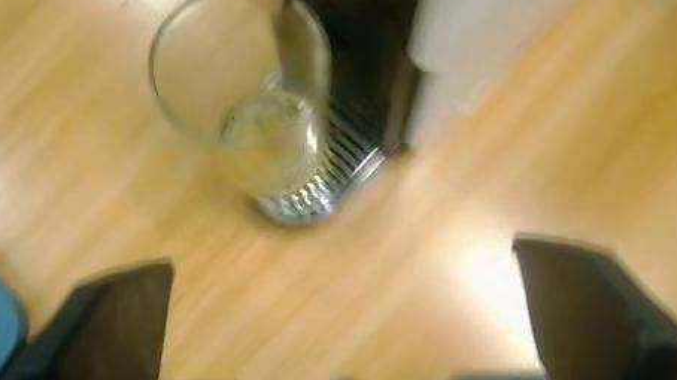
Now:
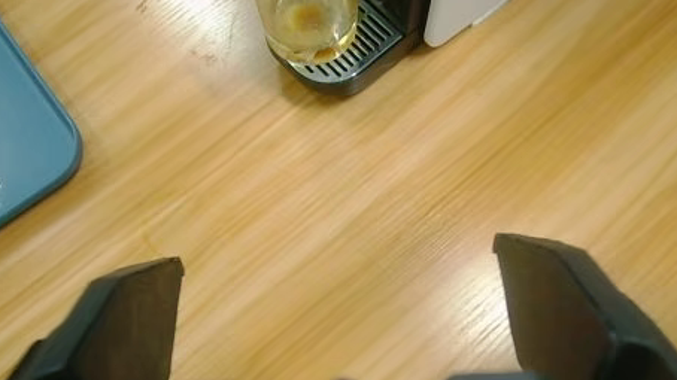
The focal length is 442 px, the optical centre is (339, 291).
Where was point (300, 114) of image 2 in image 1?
[271, 243]
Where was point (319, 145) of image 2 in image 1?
[298, 280]
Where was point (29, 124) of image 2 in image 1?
out of view
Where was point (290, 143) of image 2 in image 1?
[264, 282]
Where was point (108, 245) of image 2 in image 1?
out of view
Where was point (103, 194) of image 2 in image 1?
hidden
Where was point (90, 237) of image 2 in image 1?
out of view
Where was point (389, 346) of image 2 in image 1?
out of view
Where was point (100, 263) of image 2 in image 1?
out of view
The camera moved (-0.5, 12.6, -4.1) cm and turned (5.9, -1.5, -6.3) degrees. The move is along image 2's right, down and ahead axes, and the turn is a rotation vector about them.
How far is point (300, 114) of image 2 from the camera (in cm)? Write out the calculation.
In image 1: (271, 243)
Lens distortion: small
With the camera's turn undone = (271, 243) rotated by (-5.9, 1.5, 6.3) degrees = (286, 282)
Parallax in y = 282 − 114 = 168 px
Pixels from centre = 282 − 291 = -9 px
Depth = (focal length × move down − pixels from centre × move ahead) ÷ parallax = (442 × 12.6 − (-9) × (-4.1)) ÷ 168 = (5569.2 − 36.9) ÷ 168 = 5532.3 ÷ 168 = 32.9 cm
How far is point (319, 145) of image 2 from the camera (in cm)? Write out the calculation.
In image 1: (298, 280)
Lens distortion: small
With the camera's turn undone = (298, 280) rotated by (-5.9, 1.5, 6.3) degrees = (309, 322)
Parallax in y = 322 − 145 = 177 px
Pixels from centre = 322 − 291 = 31 px
Depth = (focal length × move down − pixels from centre × move ahead) ÷ parallax = (442 × 12.6 − 31 × (-4.1)) ÷ 177 = (5569.2 − (-127.1)) ÷ 177 = 5696.3 ÷ 177 = 32.2 cm
